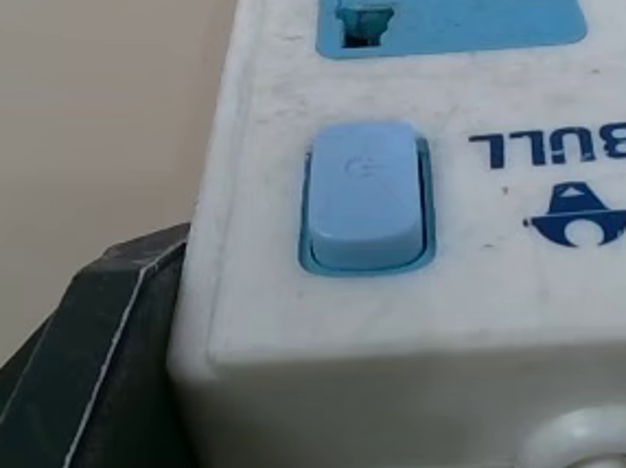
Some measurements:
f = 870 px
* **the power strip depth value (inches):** 3
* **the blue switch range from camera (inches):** 3
